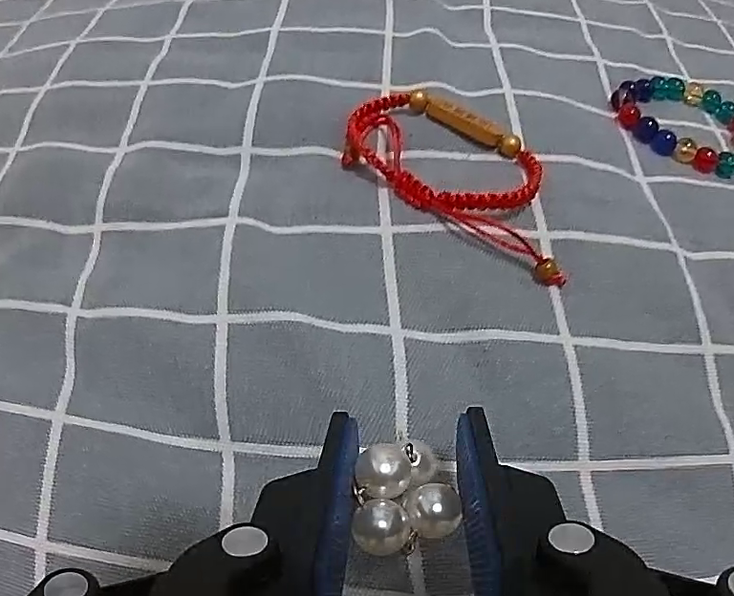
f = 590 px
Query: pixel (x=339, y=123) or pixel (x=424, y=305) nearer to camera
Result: Pixel (x=424, y=305)
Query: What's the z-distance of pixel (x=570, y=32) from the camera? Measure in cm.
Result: 25.4 cm
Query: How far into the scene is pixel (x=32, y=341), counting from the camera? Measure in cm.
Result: 15.9 cm
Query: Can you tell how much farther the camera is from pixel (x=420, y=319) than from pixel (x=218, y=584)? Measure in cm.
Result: 10.0 cm
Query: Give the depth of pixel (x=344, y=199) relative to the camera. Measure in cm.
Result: 19.1 cm
